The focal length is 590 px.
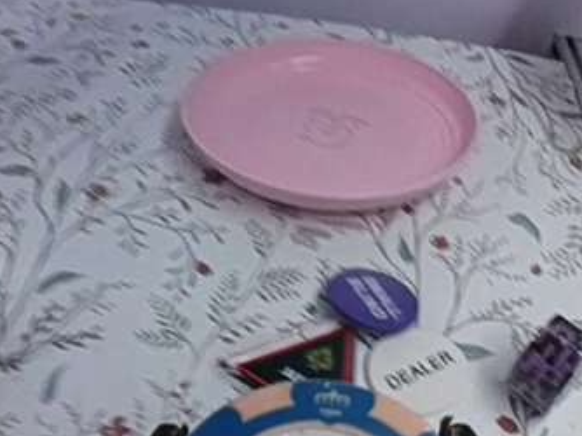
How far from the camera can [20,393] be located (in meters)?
0.243

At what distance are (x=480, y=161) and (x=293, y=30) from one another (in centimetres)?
23.9

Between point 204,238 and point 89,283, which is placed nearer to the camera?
point 89,283

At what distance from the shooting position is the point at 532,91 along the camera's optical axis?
1.539 ft

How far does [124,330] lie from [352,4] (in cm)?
45.9

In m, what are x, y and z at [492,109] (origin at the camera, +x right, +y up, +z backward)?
(0.158, 0.084, -0.442)

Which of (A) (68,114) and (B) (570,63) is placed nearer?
(A) (68,114)

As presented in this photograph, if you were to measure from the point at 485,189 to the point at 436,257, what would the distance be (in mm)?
75

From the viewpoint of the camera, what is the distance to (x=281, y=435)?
0.242 ft

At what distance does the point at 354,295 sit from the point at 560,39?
43.6cm

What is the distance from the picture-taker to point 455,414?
245 mm

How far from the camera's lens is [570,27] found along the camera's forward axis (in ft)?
1.853

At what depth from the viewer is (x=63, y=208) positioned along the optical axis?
0.338m

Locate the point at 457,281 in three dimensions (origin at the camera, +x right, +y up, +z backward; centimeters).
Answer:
(8.7, -3.4, -30.5)

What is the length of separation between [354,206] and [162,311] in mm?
120

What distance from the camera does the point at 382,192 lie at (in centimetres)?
32.3

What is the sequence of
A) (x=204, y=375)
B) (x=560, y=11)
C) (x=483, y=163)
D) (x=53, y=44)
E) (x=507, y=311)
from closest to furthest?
(x=204, y=375) → (x=507, y=311) → (x=483, y=163) → (x=53, y=44) → (x=560, y=11)

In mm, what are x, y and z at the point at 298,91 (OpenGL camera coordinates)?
(6, 94, -435)

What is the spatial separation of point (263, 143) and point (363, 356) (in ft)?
0.555

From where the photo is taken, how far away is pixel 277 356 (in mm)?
262

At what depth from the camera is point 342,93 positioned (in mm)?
436

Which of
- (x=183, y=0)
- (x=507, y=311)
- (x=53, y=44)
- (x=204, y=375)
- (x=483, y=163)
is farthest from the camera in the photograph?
(x=183, y=0)
